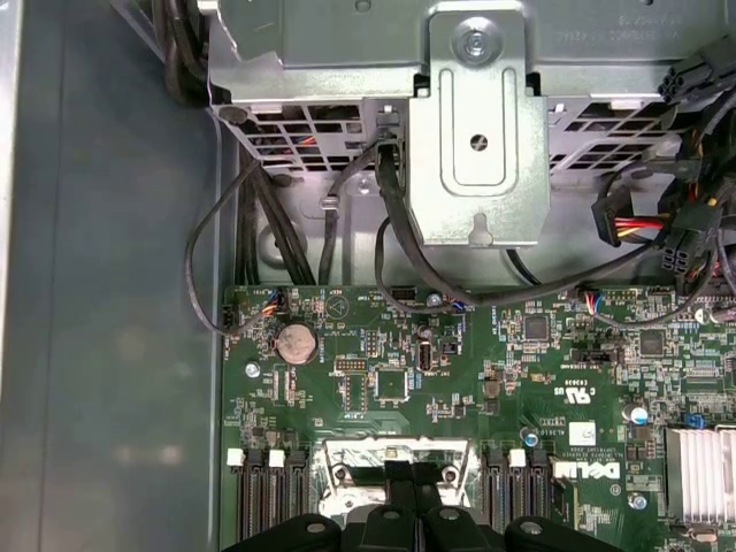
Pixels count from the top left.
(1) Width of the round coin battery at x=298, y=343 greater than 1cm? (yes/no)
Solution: Yes.
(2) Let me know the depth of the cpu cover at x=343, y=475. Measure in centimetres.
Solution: Depth: 22.9cm.
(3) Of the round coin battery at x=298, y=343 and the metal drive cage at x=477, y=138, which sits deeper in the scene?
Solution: The round coin battery lies farther out.
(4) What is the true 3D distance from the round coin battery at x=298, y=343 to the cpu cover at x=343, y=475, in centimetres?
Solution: roughly 7.0cm
